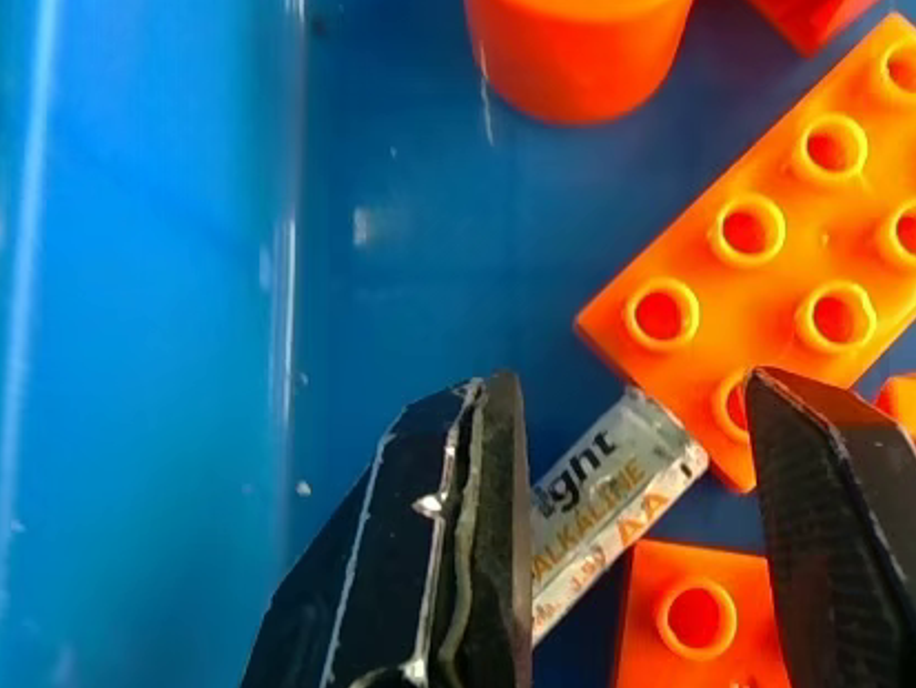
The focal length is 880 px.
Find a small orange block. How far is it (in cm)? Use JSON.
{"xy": [846, 218], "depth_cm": 10.9}
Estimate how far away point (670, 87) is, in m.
0.126
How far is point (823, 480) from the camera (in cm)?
7.4
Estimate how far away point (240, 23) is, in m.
0.110
